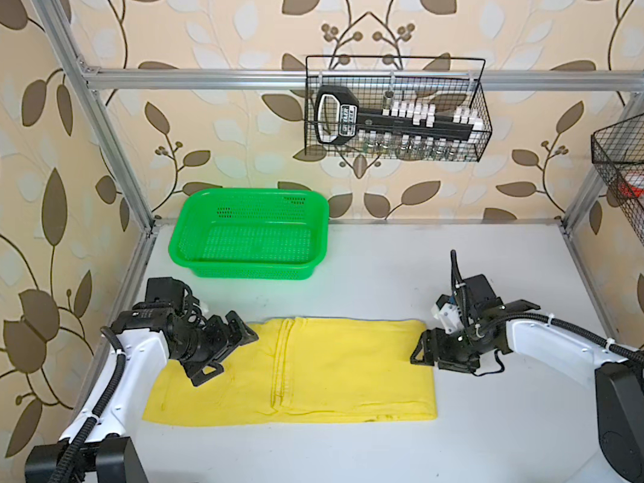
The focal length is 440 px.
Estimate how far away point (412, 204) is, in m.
1.222
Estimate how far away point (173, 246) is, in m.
1.063
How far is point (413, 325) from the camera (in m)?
1.000
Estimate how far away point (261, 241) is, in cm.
118.4
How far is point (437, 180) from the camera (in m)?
1.165
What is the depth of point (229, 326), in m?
0.774
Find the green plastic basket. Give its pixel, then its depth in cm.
(221, 232), 120.5 cm
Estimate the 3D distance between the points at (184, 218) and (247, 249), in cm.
17.4
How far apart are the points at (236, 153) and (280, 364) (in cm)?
52.3
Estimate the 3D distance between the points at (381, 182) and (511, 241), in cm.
40.0
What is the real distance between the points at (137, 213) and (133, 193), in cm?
6.1
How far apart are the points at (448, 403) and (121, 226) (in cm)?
91.3
